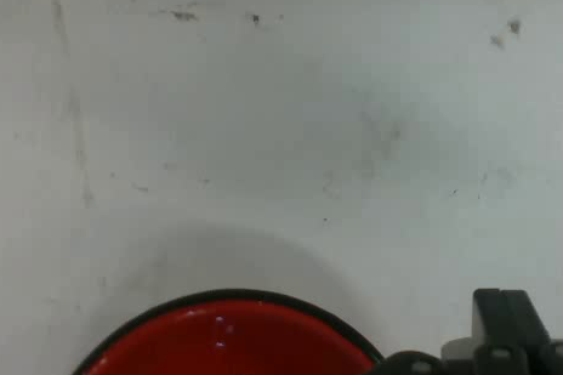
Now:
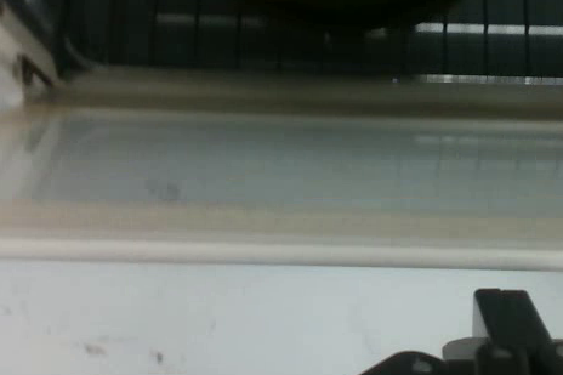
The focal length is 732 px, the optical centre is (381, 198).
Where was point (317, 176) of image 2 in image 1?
out of view
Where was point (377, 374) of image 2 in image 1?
on the gripper
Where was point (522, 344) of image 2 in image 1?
on the gripper
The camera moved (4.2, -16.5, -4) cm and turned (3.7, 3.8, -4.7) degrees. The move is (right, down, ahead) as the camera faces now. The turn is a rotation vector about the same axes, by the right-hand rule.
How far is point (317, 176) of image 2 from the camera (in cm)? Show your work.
Same point in image 1: out of view, so can't triangulate
Estimated depth ≈ 44.2 cm
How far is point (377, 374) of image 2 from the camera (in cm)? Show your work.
Same point in image 1: it moves with the camera, so can't triangulate
Estimated depth ≈ 13.2 cm
